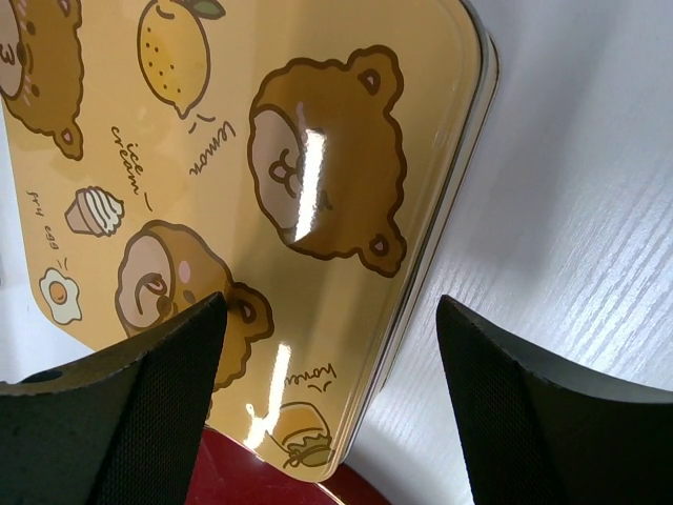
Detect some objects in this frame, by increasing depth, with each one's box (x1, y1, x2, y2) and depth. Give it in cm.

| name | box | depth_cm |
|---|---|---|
| yellow bear print case | [0, 0, 497, 481] | 11.9 |
| dark red round object | [186, 428, 390, 505] | 29.4 |

